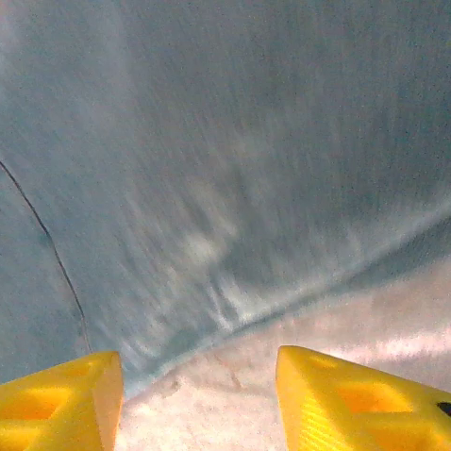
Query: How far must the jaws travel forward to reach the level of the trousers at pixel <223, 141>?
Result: 101 millimeters
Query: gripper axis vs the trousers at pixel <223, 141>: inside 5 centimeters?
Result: yes
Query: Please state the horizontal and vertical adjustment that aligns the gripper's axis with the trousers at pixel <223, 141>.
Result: 12 millimeters to the right and 35 millimeters up
